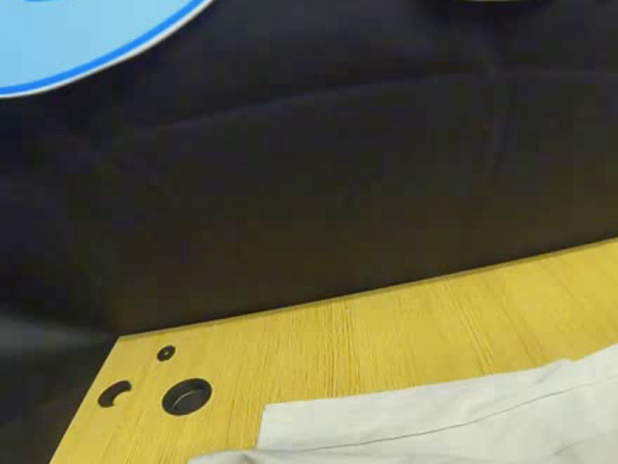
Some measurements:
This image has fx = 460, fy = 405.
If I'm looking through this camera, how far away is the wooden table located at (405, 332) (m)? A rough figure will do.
0.42 m
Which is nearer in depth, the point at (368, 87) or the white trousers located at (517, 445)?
The white trousers located at (517, 445)
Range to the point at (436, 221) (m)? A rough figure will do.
0.42 m
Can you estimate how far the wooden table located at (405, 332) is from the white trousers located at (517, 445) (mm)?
178 mm
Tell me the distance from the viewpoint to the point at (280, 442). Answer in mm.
322 mm
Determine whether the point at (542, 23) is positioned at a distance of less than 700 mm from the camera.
Yes
